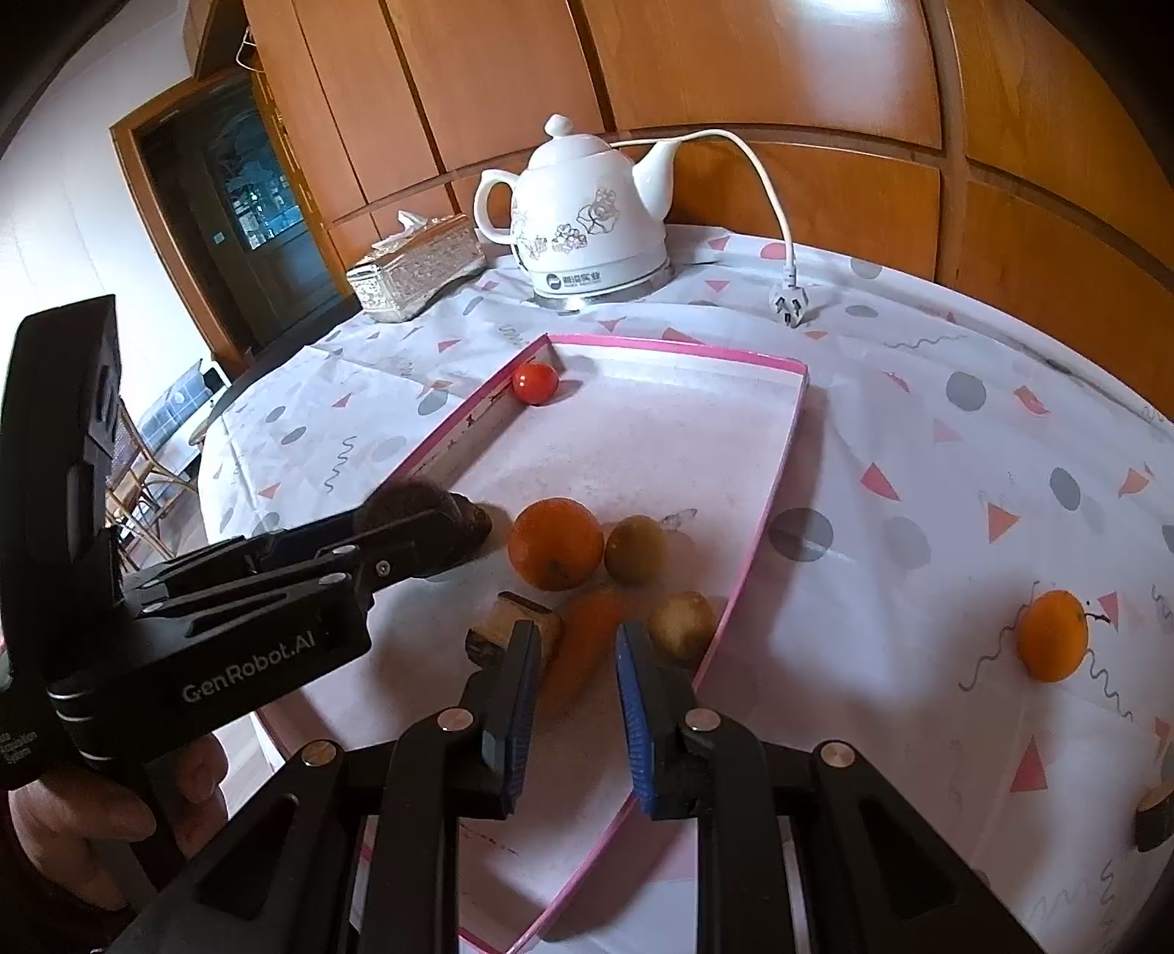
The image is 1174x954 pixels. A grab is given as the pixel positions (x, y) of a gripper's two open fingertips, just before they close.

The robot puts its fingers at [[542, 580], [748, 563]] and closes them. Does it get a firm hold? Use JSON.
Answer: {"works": false, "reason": "finger_hits_object"}

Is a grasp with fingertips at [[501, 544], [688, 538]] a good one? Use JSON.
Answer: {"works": true}

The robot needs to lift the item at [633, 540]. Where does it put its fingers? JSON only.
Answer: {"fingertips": [[496, 569], [687, 549]]}

